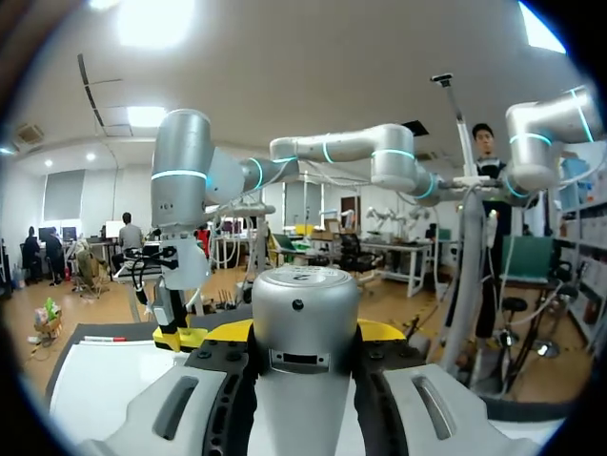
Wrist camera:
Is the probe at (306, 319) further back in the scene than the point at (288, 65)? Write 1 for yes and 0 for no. 0
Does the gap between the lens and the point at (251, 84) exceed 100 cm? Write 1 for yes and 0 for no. 1
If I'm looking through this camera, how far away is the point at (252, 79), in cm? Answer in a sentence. In this image, the depth of the point at (252, 79) is roughly 178.7 cm.
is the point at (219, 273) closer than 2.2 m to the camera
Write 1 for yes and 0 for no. 0
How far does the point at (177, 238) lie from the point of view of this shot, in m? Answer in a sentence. The point at (177, 238) sits 0.259 m from the camera.
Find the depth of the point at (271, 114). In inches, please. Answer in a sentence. The distance between the lens and the point at (271, 114) is 102.1 in.
